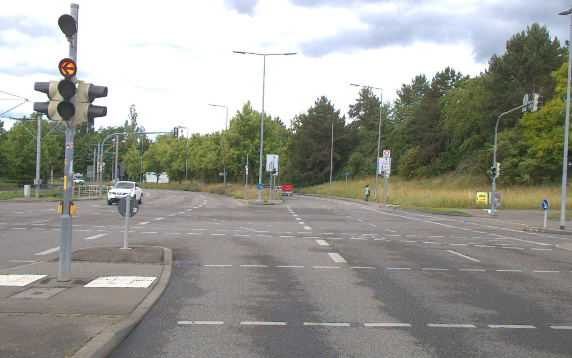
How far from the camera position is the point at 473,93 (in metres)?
63.6

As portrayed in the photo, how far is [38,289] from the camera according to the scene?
7596 mm

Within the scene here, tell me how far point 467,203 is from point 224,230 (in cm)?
2578

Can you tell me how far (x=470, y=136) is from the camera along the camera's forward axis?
68.2 metres

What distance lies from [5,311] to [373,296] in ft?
15.0

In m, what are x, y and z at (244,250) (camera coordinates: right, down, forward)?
(-0.93, 1.54, 12.19)

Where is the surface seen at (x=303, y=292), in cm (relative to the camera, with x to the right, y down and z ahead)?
(25, 153, 762)

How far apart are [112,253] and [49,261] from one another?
1.13m

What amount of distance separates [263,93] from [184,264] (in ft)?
110

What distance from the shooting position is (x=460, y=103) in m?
60.8

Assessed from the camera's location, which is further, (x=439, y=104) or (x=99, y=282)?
(x=439, y=104)

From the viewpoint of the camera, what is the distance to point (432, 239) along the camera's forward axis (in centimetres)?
1599

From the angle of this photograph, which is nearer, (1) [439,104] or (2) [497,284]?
(2) [497,284]

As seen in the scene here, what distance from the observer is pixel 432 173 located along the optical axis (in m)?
69.4

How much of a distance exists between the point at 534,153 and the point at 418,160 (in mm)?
22261

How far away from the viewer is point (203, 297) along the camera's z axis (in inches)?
288

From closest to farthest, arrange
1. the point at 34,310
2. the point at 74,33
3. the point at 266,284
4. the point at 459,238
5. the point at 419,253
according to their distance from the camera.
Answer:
the point at 34,310 → the point at 74,33 → the point at 266,284 → the point at 419,253 → the point at 459,238

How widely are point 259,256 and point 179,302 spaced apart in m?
4.36

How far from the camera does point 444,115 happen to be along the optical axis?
222 ft

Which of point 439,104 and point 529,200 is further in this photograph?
point 439,104

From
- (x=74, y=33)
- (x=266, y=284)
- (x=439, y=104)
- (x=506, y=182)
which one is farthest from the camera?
(x=439, y=104)

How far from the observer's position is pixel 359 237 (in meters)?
16.2

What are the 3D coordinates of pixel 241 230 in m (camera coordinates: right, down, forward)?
(-1.49, 1.62, 18.01)
